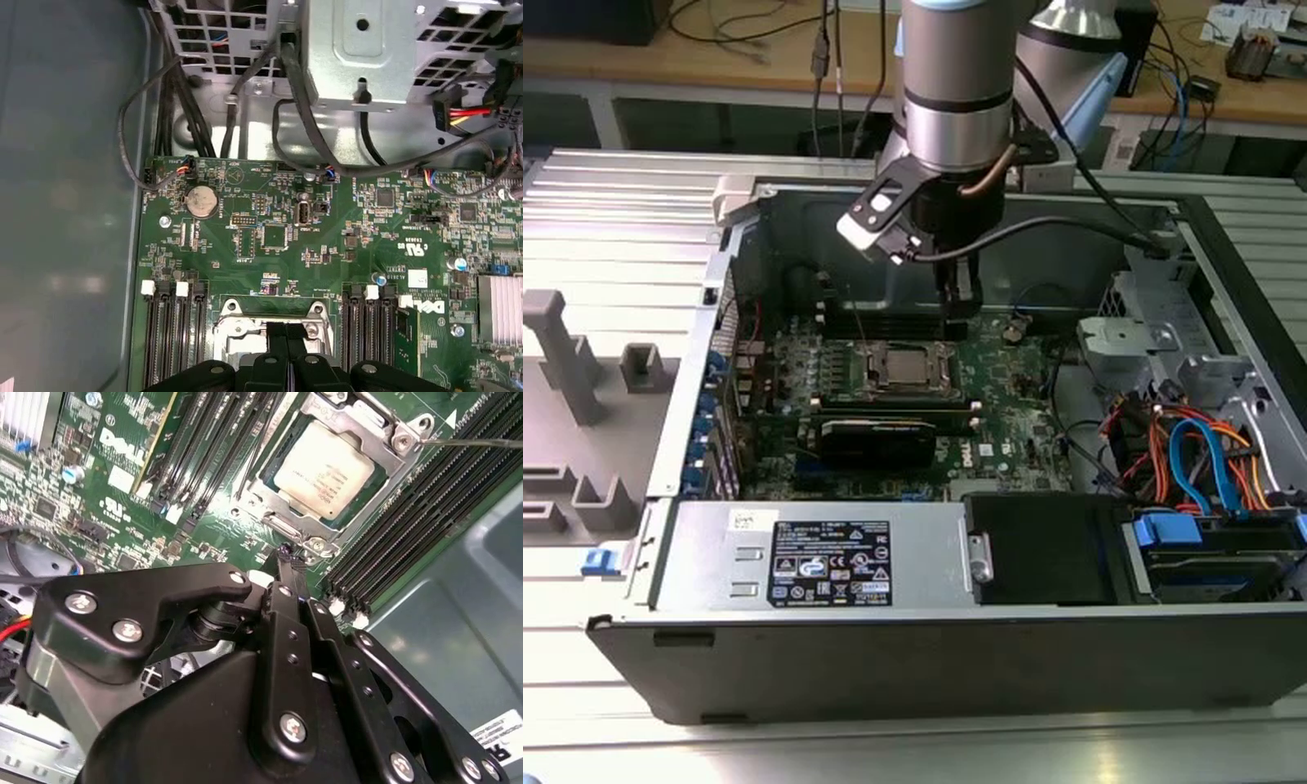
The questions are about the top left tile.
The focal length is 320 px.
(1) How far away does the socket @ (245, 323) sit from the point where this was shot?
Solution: 20.1 centimetres
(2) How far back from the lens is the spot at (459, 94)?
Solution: 18.5 centimetres
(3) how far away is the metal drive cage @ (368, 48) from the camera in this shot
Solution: 14.2 centimetres
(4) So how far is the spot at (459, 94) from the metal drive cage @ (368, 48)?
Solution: 8.0 centimetres
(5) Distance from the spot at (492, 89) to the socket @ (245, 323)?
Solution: 19.5 centimetres
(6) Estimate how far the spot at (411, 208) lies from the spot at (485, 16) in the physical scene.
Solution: 11.4 centimetres
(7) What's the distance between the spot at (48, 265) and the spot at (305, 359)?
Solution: 10.2 centimetres
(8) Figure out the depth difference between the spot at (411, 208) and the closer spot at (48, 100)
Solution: 9.8 centimetres
